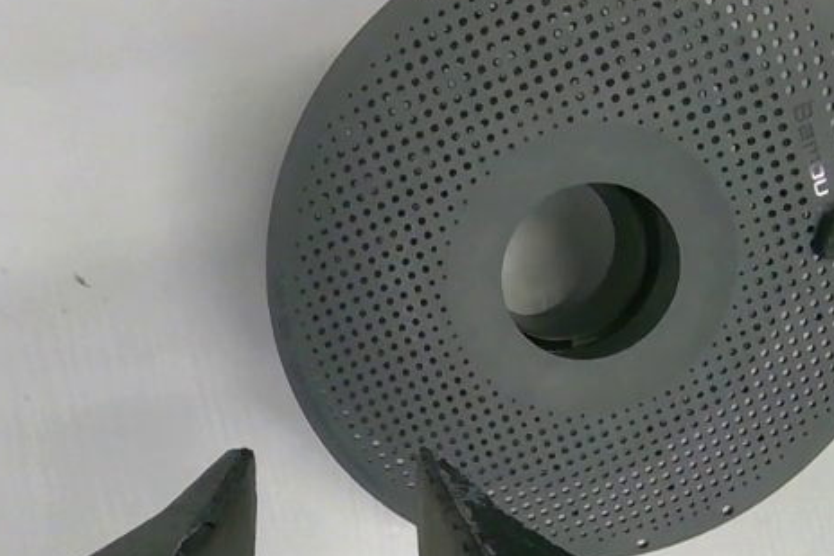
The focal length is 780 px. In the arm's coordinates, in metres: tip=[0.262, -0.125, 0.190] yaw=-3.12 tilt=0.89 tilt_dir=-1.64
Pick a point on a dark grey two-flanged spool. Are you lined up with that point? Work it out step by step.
Dark grey two-flanged spool: pixel (649, 60)
Spot straight below the gripper: (314, 429)
Gap right in the picture: about 0.093 m
Gap up in the picture: about 0.107 m
Picture right, in the arm's axes = (cos(yaw), sin(yaw)) = (cos(-3.12), sin(-3.12)) = (-1.000, -0.022)
Picture up, in the arm's axes = (-sin(yaw), cos(yaw)) = (0.022, -1.000)
Move = gap right * picture right + gap up * picture up = 0.093 * (-1.000, -0.022) + 0.107 * (0.022, -1.000) = (-0.091, -0.109) m
Goal = tip + move = (0.262, -0.125) + (-0.091, -0.109) = (0.171, -0.234) m
Distance to move = sqrt((-0.091)^2 + (-0.109)^2) = 0.142 m
Lined up (within 0.02 m)? 0.142 >= 0.02, so no
